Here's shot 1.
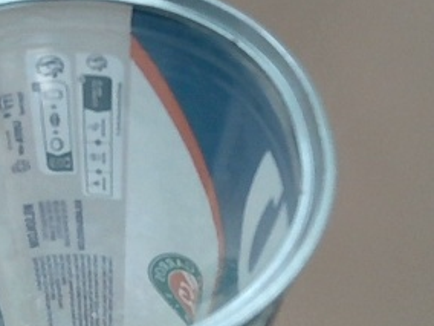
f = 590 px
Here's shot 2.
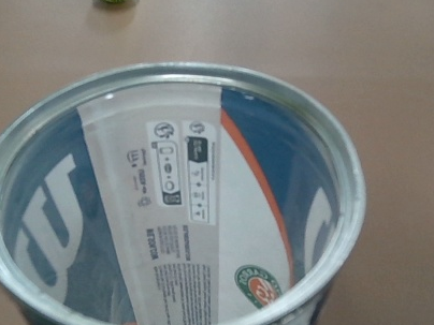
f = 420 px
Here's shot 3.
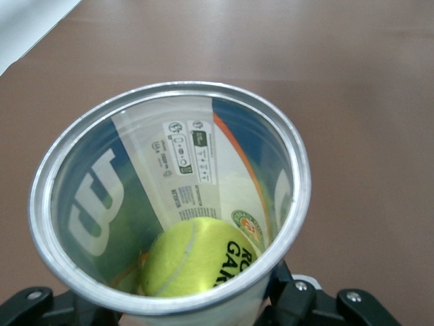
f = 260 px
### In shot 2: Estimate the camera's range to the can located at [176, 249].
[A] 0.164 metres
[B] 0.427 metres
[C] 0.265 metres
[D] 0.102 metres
[A] 0.164 metres

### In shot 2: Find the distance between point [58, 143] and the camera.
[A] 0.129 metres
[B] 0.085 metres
[A] 0.129 metres

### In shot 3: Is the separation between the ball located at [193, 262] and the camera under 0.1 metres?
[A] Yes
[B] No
[B] No

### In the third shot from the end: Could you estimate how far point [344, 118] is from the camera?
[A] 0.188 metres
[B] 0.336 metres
[B] 0.336 metres

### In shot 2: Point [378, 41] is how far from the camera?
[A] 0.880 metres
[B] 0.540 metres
[B] 0.540 metres

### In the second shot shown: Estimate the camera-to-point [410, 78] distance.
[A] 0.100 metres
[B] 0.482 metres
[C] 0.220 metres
[B] 0.482 metres

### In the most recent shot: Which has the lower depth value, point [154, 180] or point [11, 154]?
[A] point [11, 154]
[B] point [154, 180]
[B] point [154, 180]

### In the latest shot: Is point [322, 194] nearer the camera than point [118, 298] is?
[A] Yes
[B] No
[B] No

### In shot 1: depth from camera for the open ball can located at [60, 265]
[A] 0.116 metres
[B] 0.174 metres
[B] 0.174 metres

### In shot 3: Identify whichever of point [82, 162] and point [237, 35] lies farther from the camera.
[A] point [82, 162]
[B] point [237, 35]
[B] point [237, 35]

